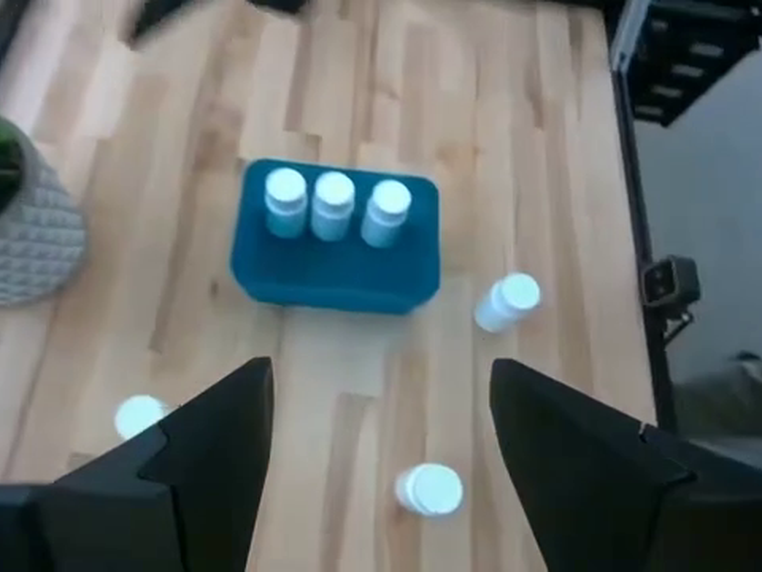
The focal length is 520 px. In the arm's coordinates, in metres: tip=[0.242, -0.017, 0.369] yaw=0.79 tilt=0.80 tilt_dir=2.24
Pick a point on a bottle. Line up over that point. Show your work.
Bottle: at (388, 205)
Where the gripper would land: (296, 496)
Gap right in the picture ≈ 0.071 m
Gap up in the picture ≈ 0.245 m
Picture right, in the arm's axes = (cos(yaw), sin(yaw)) = (cos(0.79), sin(0.79)) = (0.704, 0.710)
Picture up, in the arm's axes = (-sin(yaw), cos(yaw)) = (-0.710, 0.704)
Move = gap right × picture right + gap up × picture up = 0.071 × (0.704, 0.710) + 0.245 × (-0.710, 0.704) = (-0.124, 0.223) m
Goal = tip + move = (0.242, -0.017) + (-0.124, 0.223) = (0.118, 0.206) m
Distance to move = √((-0.124)² + 0.223²) = 0.255 m
Lined up already (within 0.02 m)? 0.255 ≥ 0.02, so no
